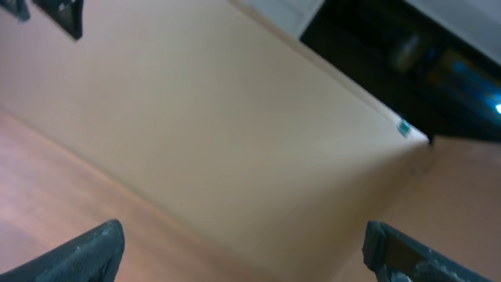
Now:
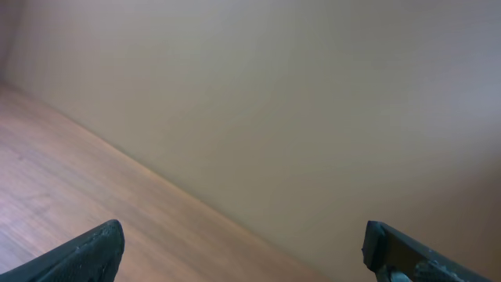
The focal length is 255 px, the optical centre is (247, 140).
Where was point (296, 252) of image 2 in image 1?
[212, 239]
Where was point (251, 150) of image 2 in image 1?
[187, 166]
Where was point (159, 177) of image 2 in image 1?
[111, 180]
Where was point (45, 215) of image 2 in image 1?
[35, 213]
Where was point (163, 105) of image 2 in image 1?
[120, 124]
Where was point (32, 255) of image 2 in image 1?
[36, 241]
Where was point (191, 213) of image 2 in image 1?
[138, 210]
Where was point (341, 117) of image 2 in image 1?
[251, 151]
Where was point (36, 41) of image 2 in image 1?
out of view
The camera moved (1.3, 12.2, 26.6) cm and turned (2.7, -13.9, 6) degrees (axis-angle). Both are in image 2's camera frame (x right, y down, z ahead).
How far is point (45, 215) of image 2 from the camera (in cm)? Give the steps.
Match in image 1: (35, 213)
Lens distortion: small
Corrected for the turn = (35, 213) rotated by (-2.7, 13.9, -6) degrees = (129, 231)
Shift in x = 129 − 45 = 84 px
Pixels from centre = 129 − 247 = -118 px
Depth = (focal length × move right − pixels from centre × move ahead) / shift = (255 × 1.3 − (-118) × 26.6) / 84 = (331.5 − (-3138.8)) / 84 = 3470.3 / 84 = 41.3 cm
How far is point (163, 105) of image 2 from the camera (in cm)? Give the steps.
Match in image 1: (120, 124)
Lens distortion: small
Corrected for the turn = (120, 124) rotated by (-2.7, 13.9, -6) degrees = (190, 146)
Shift in y = 146 − 105 = 41 px
Pixels from centre = 146 − 140 = 6 px
Depth = (focal length × move down − pixels from centre × move ahead) / shift = (255 × 12.2 − 6 × 26.6) / 41 = (3111 − 159.6) / 41 = 2951.4 / 41 = 72.0 cm
